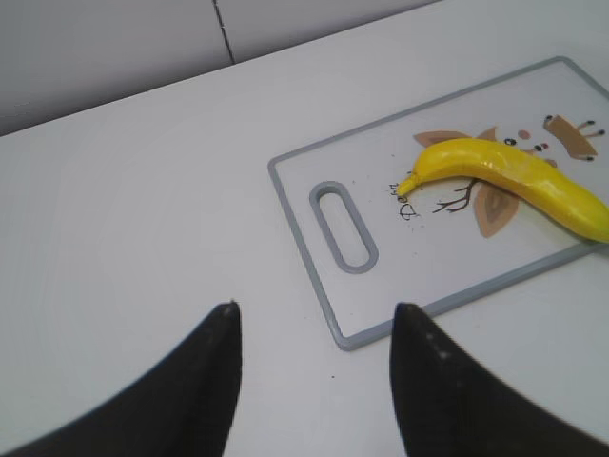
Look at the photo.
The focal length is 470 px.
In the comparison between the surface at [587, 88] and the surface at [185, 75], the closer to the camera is the surface at [587, 88].
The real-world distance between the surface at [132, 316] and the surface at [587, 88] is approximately 51.9 cm.
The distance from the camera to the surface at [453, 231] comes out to 42.8 cm.
